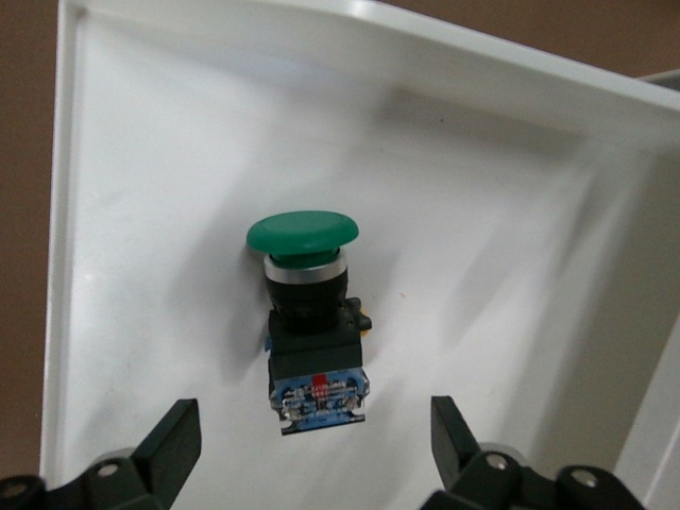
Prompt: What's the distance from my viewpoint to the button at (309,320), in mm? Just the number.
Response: 167

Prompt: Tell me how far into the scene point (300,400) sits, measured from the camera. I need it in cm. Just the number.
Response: 16.9

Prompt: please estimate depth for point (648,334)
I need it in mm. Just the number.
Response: 178

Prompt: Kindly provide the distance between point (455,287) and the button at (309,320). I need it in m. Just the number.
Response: 0.083

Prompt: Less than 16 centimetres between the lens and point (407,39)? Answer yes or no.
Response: yes

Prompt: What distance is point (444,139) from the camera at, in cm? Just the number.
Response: 18.9

